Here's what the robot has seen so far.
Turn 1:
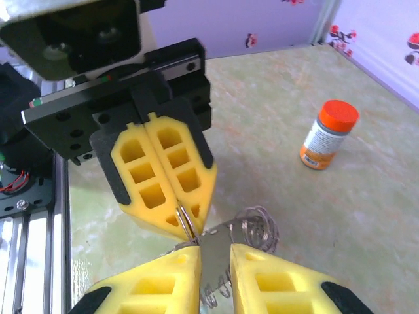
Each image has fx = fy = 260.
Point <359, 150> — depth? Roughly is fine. 18in
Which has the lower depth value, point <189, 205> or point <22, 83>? Point <189, 205>
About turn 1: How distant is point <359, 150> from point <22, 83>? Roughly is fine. 21in
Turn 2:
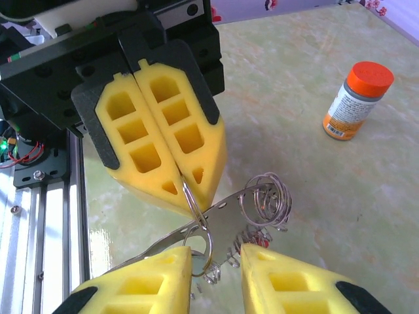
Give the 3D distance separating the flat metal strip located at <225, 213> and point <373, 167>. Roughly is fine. 14in
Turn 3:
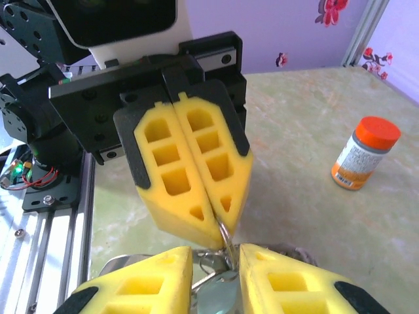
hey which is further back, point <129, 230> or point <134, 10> Point <129, 230>
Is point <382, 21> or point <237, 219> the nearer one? Point <237, 219>
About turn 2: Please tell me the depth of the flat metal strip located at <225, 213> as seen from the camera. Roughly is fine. 4in
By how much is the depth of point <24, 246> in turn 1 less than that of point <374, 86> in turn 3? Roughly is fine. 13in
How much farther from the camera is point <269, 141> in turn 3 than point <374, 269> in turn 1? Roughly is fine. 6in
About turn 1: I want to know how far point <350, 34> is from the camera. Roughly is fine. 28in
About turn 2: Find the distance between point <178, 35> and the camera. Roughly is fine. 5in
